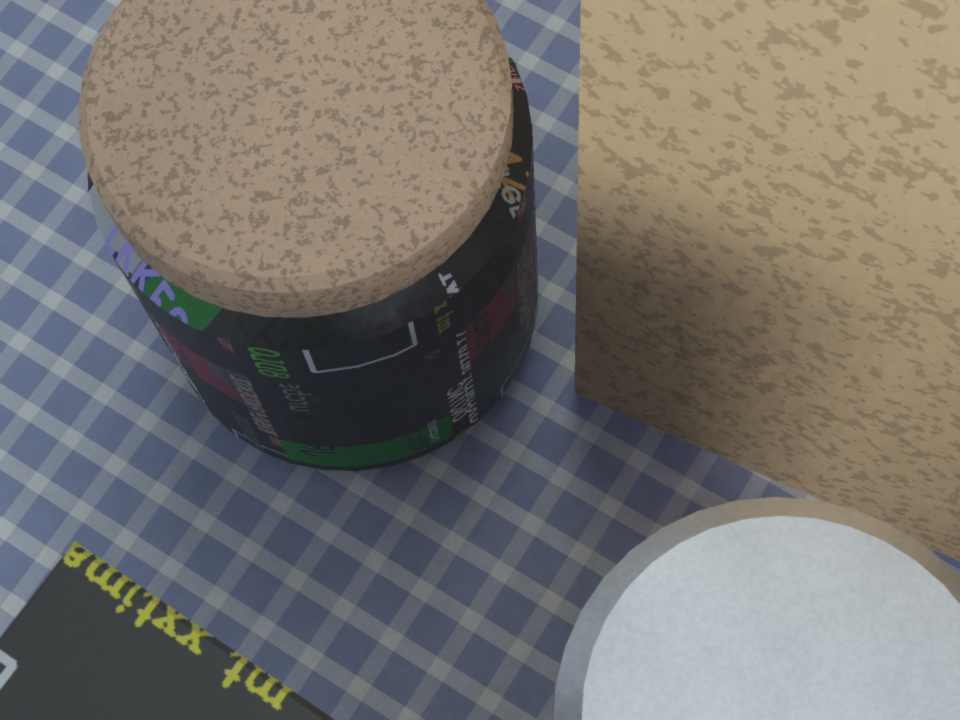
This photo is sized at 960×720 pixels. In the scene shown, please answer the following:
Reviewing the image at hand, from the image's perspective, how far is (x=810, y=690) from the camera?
225 millimetres

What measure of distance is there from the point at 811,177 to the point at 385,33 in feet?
0.30

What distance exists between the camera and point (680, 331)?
1.026ft

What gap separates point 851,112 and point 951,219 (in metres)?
0.03

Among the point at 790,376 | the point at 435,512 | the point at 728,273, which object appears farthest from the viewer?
the point at 435,512

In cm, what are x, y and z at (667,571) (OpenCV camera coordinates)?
(2.7, 3.0, 23.2)

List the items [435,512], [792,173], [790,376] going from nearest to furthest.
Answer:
[792,173]
[790,376]
[435,512]

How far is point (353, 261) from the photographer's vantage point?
0.28 meters

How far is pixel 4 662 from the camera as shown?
0.635 feet

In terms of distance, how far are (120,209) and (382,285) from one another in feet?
0.16

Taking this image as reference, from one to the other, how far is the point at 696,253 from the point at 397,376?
67mm

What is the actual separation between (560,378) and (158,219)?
121 millimetres

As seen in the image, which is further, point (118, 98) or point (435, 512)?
point (435, 512)

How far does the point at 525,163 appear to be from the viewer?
0.30 m

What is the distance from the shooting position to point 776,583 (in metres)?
0.23

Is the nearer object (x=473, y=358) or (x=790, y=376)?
(x=790, y=376)

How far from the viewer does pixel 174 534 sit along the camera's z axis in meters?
0.36

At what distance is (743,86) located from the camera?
0.23m

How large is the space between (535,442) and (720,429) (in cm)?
4.3

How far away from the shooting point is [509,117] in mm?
290

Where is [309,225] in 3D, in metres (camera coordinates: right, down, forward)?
(-0.029, -0.023, 0.281)

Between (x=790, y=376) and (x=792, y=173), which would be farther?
(x=790, y=376)

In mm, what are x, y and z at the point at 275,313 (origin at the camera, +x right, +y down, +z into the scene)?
(-36, -8, 288)
